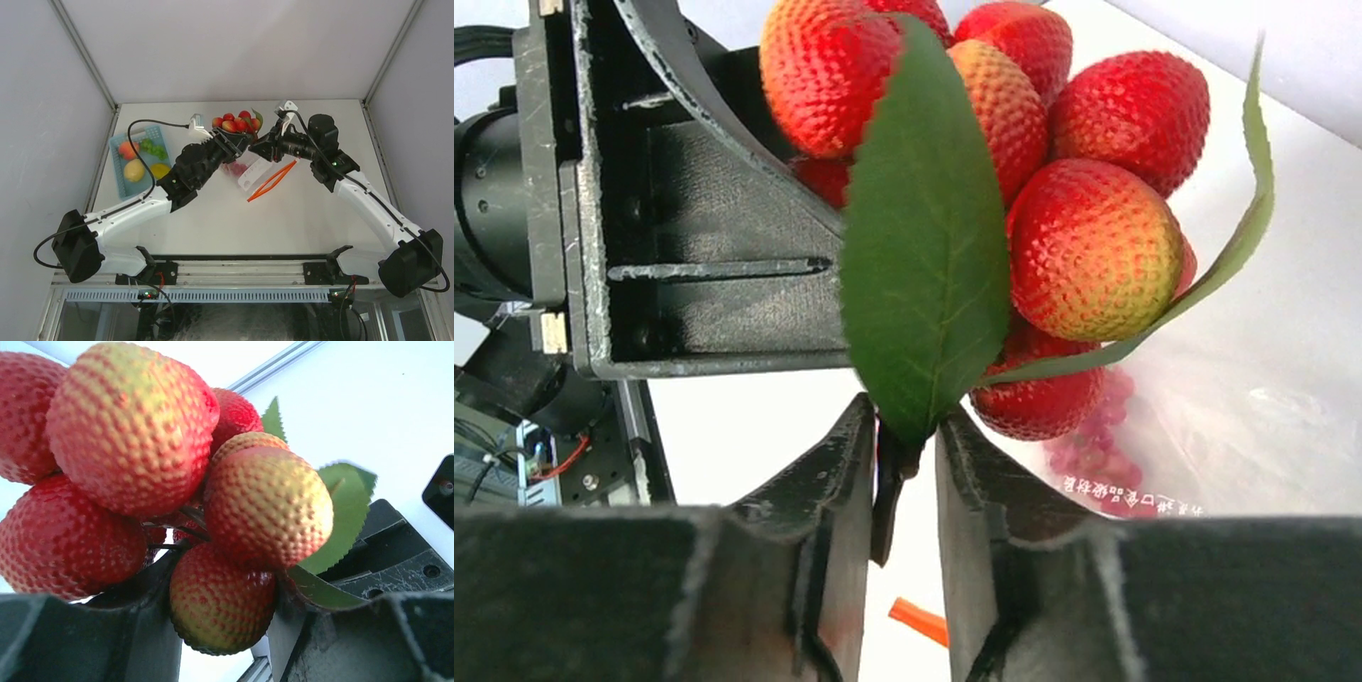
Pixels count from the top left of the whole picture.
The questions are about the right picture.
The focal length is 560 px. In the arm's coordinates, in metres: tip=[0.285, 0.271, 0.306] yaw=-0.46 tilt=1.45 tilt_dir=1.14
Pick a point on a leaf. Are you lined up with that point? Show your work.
Leaf: at (930, 241)
Spot straight below the gripper: (1016, 574)
Error right in the image ≈ 0.020 m (measured in the arm's xy plane; from this camera angle, the point appears left of the landing spot)
Error up in the image ≈ 0.002 m
Image right, in the arm's axes = (cos(yaw), sin(yaw)) = (cos(-0.46), sin(-0.46)) = (0.896, -0.444)
Image up, in the arm's axes = (-sin(yaw), cos(yaw)) = (0.444, 0.896)
Move = error right · image right + error up · image up = 0.020 · (0.896, -0.444) + 0.002 · (0.444, 0.896) = (0.019, -0.007) m
Goal = tip + move = (0.285, 0.271) + (0.019, -0.007) = (0.304, 0.264) m
Distance to move = √(0.019² + (-0.007)²) = 0.02025 m
Lined up (within 0.02 m)? 0.02025 ≥ 0.02, so no
